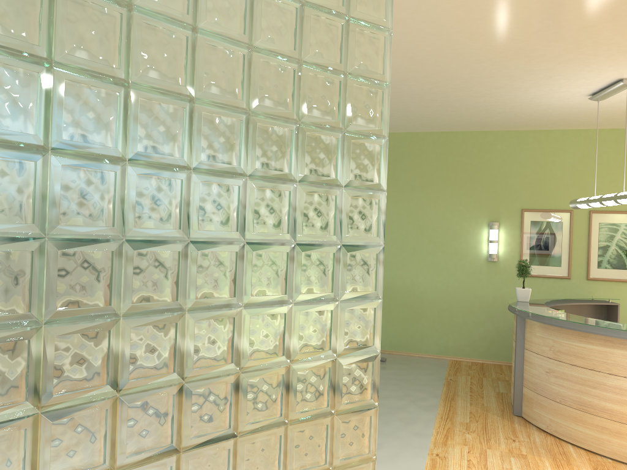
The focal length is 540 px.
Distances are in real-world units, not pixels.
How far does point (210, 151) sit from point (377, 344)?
0.94 meters

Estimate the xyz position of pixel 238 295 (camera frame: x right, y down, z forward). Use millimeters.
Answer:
(-229, 186, 1658)

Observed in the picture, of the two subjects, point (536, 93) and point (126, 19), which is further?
point (536, 93)

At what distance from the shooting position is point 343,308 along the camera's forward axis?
6.30 ft

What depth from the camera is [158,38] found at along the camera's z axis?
57.2 inches

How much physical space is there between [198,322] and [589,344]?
435cm

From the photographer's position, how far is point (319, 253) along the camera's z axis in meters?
1.86

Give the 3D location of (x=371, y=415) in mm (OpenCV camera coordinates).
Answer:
(216, 665, 2002)

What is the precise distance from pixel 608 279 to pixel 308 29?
734cm

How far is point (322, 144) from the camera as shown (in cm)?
186

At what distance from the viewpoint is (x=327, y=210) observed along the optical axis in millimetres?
1876

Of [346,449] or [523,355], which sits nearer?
[346,449]

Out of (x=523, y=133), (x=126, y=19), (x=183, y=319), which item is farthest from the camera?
(x=523, y=133)

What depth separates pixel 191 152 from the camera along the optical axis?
5.03 ft

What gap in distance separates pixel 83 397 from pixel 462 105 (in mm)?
6236

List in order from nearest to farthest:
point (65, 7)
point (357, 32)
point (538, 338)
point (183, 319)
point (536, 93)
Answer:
point (65, 7), point (183, 319), point (357, 32), point (538, 338), point (536, 93)

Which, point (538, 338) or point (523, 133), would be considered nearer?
point (538, 338)

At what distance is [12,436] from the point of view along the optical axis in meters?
1.20

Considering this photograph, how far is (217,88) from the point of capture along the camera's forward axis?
159cm

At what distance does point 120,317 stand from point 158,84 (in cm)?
62

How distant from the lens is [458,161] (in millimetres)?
8307

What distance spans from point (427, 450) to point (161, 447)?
3726mm

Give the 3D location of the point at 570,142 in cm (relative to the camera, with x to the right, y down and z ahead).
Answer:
(372, -133, 786)
